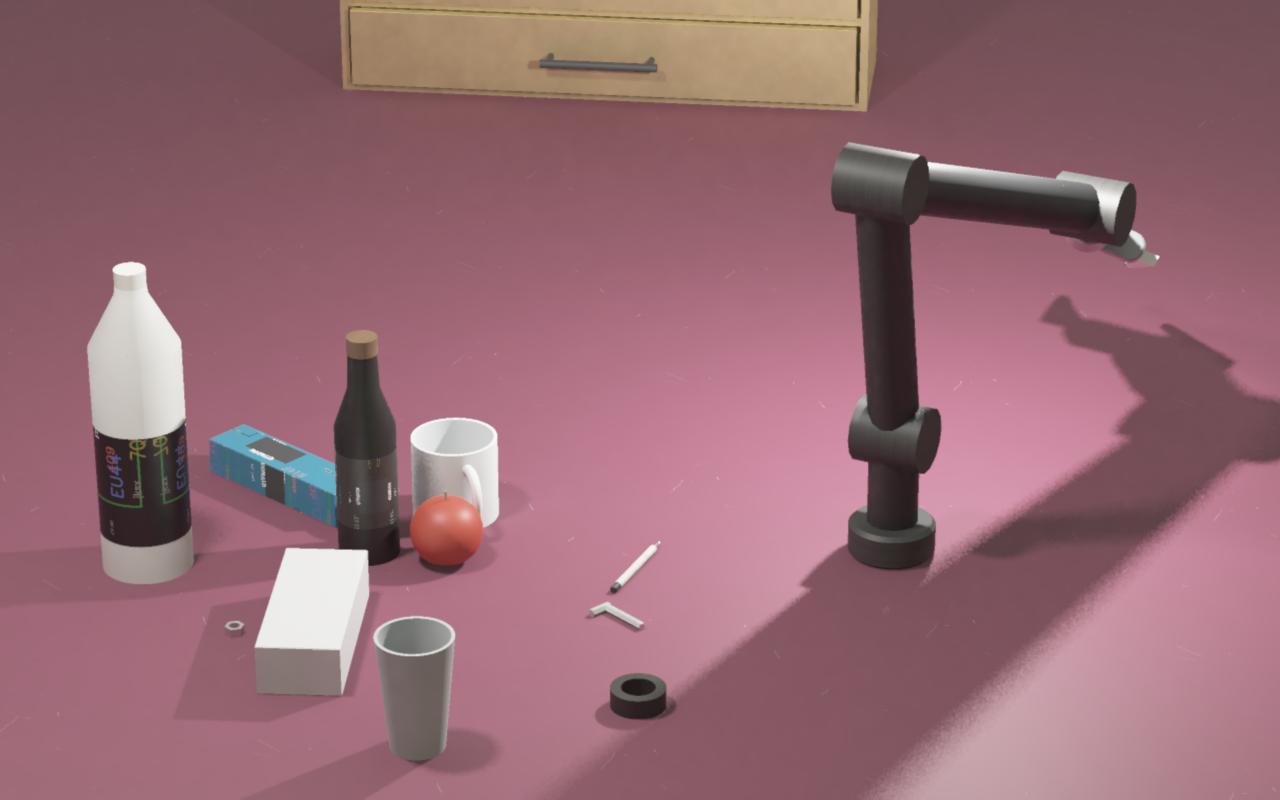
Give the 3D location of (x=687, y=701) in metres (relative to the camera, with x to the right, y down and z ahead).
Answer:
(0.043, 0.273, 3.369)

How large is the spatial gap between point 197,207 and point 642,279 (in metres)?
0.572

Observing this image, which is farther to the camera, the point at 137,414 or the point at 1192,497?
the point at 1192,497

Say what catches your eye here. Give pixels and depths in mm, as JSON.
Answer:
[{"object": "pen", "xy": [634, 568], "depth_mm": 3587}]

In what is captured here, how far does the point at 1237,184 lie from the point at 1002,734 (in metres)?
1.361

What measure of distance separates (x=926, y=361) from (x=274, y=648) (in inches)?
38.03

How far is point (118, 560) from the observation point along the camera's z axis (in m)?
3.569

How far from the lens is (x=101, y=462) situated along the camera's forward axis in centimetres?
353.5

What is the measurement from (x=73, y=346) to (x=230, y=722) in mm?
850

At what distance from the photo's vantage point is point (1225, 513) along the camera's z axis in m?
3.705

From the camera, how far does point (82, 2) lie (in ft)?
16.709

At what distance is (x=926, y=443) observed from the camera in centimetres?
356.0

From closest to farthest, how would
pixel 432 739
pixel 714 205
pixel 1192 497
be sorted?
pixel 432 739 < pixel 1192 497 < pixel 714 205

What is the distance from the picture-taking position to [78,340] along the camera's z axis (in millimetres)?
4084

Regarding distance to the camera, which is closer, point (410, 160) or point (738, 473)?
point (738, 473)

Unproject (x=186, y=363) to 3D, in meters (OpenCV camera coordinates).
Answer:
(-0.492, -0.040, 4.029)

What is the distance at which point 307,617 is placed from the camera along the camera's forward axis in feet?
11.189

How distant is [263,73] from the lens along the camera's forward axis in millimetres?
4841
